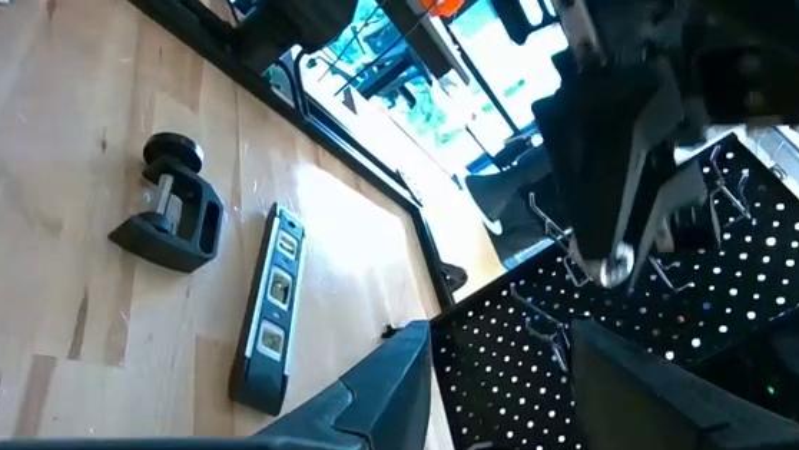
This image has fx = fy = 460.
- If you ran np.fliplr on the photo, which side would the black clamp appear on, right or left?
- Right
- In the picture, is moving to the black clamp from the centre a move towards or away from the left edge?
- Towards
